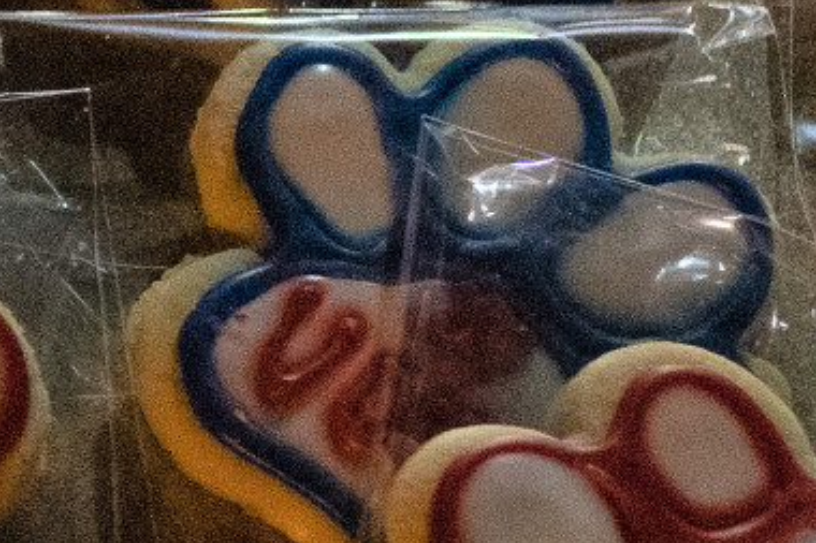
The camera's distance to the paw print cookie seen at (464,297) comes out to 24.4 cm.
